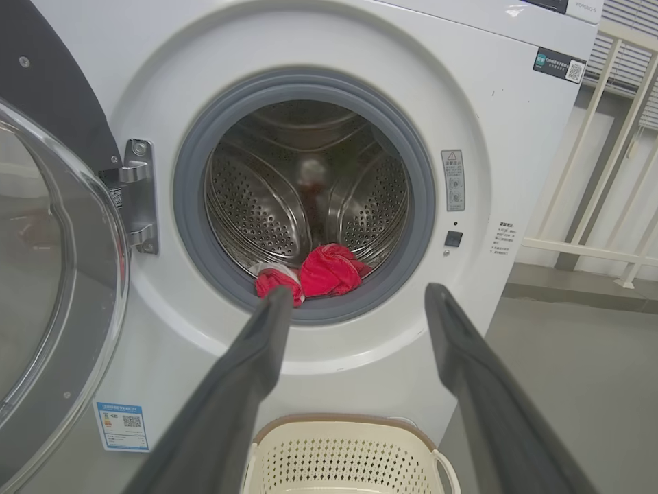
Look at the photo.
Kindly provide the distance between the spot at 594,75 and the spot at 370,345. Use millimeters. Format: JSON Answer: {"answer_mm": 1331}
When you look at this picture and think about how far things are from the camera, which would you say is nearer, the spot at 597,82 or the spot at 290,72? Format: JSON Answer: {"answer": "spot at 290,72"}
Does the spot at 370,345 sit beyond the 900mm mark from the camera? Format: JSON Answer: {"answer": false}
The spot at 62,259 is it farther from camera than the spot at 594,75? Format: JSON Answer: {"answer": false}
Give me the depth of the spot at 511,248. Use millimeters. Format: JSON Answer: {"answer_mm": 442}
What distance separates the spot at 620,206 from the camera, in millimeters? Format: JSON Answer: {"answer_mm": 1300}
Roughly how far is the spot at 597,82 from the spot at 511,248 in the actual scene, in millimeters? Format: JSON Answer: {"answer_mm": 1178}
